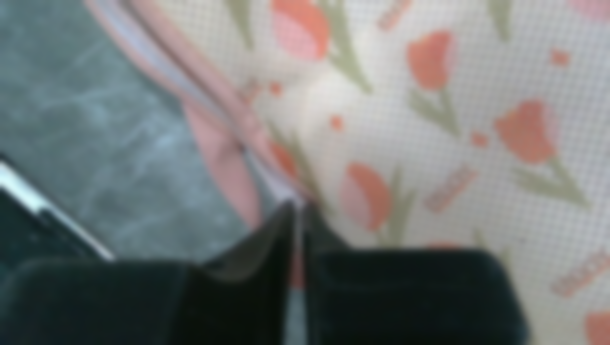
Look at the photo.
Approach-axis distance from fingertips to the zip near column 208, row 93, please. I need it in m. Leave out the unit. 0.033
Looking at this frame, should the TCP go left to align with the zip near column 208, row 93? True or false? True.
